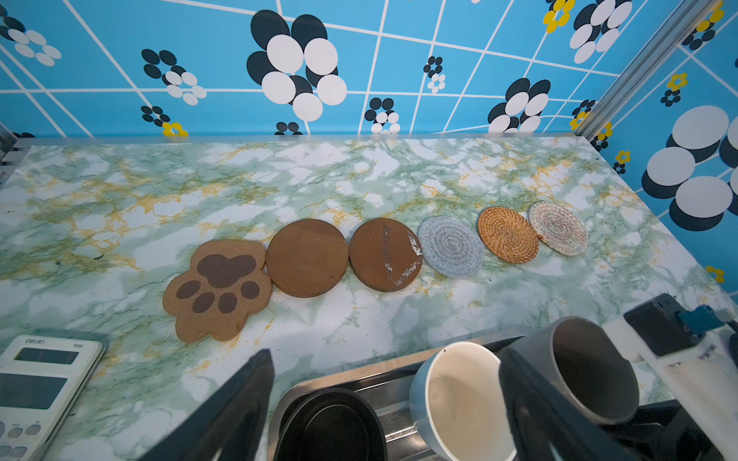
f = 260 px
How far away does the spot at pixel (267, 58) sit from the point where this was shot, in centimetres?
42.2 cm

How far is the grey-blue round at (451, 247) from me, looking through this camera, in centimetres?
40.8 cm

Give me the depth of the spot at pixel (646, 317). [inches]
7.6 in

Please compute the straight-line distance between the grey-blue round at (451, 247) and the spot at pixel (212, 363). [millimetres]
336 mm

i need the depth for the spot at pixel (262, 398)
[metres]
0.088 m

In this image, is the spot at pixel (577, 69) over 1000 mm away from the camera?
no

